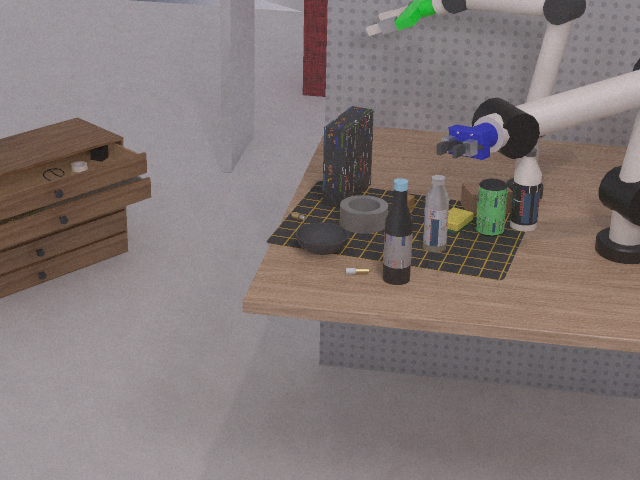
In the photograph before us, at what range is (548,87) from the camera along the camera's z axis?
3.208 m

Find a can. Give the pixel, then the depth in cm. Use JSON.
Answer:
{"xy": [491, 207], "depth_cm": 311.7}

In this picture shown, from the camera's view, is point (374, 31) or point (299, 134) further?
point (299, 134)

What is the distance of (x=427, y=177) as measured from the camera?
11.382ft

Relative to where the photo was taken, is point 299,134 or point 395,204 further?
point 299,134

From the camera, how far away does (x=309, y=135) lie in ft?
19.484

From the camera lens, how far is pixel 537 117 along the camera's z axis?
288.7cm

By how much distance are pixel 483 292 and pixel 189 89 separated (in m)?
3.789

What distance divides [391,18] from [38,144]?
1.645m

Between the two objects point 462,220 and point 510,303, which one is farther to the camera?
point 462,220

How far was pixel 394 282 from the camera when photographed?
291.6 centimetres

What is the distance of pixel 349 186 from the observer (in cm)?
327.8

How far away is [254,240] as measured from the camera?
4.954 m

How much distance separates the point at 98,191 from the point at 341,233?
177.3 centimetres

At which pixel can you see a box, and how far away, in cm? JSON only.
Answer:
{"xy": [347, 155], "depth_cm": 322.5}

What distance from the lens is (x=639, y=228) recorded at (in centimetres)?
302.9

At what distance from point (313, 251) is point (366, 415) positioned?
1019 mm

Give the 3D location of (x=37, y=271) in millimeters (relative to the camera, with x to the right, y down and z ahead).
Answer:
(-954, 106, 4566)

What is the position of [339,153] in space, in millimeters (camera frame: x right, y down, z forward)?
(47, -206, 3224)
